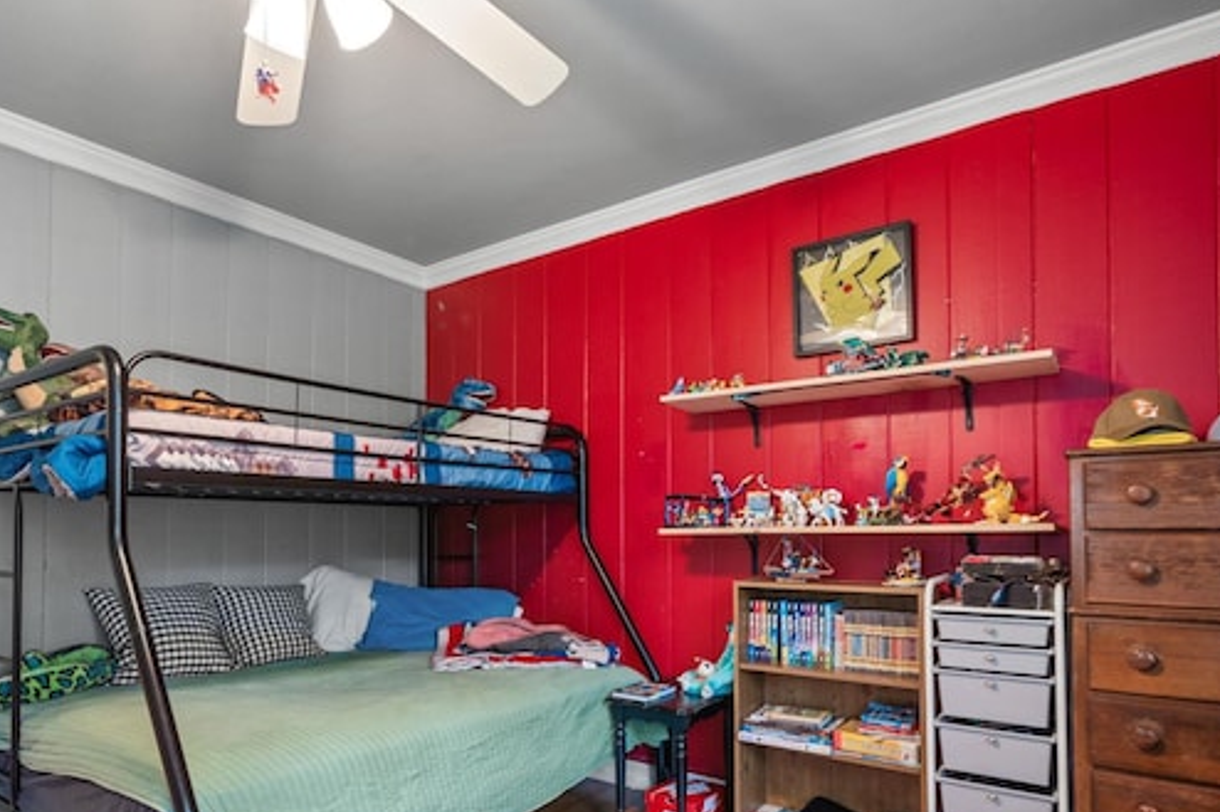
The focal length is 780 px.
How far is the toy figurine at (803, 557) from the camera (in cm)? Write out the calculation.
Edge pixels: (763, 568), (834, 570)
Physical size ~ 24.1 cm
Size in pixels = sqrt((834 - 763)**2 + (570 - 568)**2) = 71 px
Distance = focal length * physical size / size in pixels = 780 * 24.1 / 71 = 264.8 cm
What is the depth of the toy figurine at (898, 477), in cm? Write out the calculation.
Edge pixels: (899, 455), (896, 504)
Physical size ~ 15.3 cm
Size in pixels = sqrt((899 - 896)**2 + (504 - 455)**2) = 49 px
Distance = focal length * physical size / size in pixels = 780 * 15.3 / 49 = 243.6 cm
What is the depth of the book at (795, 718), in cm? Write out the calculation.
Edge pixels: (750, 714), (835, 722)
Physical size ~ 28.1 cm
Size in pixels = sqrt((835 - 750)**2 + (722 - 714)**2) = 85 px
Distance = focal length * physical size / size in pixels = 780 * 28.1 / 85 = 257.9 cm
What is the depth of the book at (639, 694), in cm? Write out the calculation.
Edge pixels: (613, 691), (676, 696)
Physical size ~ 21.4 cm
Size in pixels = sqrt((676 - 613)**2 + (696 - 691)**2) = 63 px
Distance = focal length * physical size / size in pixels = 780 * 21.4 / 63 = 265.0 cm
